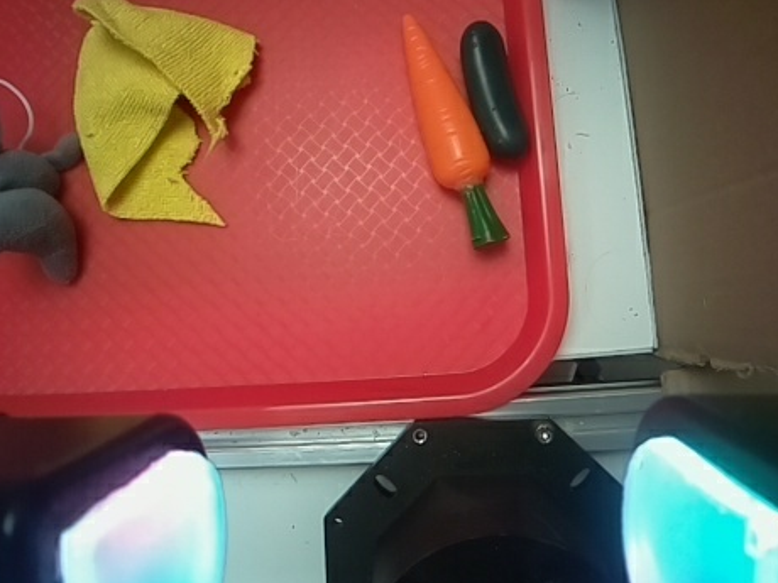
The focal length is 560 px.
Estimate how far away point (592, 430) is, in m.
0.284
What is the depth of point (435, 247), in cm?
28.6
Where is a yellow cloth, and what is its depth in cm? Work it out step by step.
Position in the image: (146, 114)
Endpoints: (128, 220), (168, 9)
Size in pixels = √((168 - 128)² + (220 - 9)²) = 215 px
Real size ≈ 10.8 cm
Distance = focal length × real size / size in pixels = 560 × 10.8 / 215 = 28.1 cm
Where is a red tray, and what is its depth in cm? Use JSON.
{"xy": [545, 139], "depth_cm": 28.1}
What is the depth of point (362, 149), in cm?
29.1
